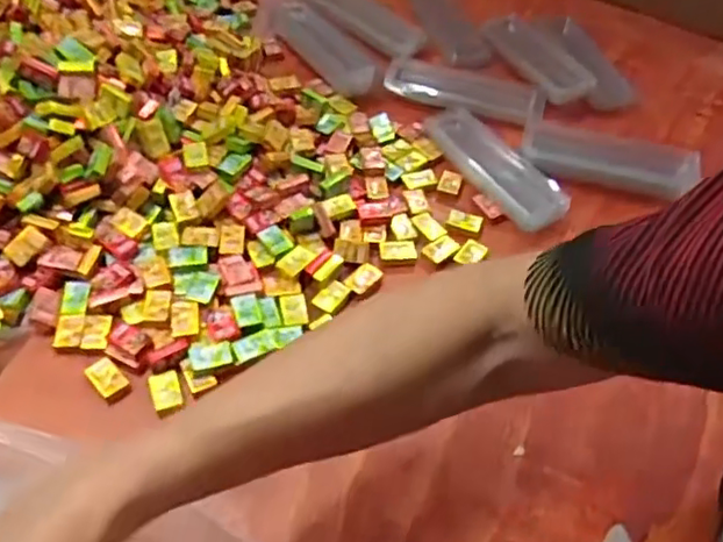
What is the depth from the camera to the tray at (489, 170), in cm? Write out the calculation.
Edges: (439, 114), (555, 222)
Actual size across the line of sight: about 12.6 cm
Apparent size = sqrt((555 - 439)^2 + (222 - 114)^2) = 158 px
Focal length: about 730 px
Depth = focal length * actual size / apparent size = 730 * 12.6 / 158 = 58.2 cm
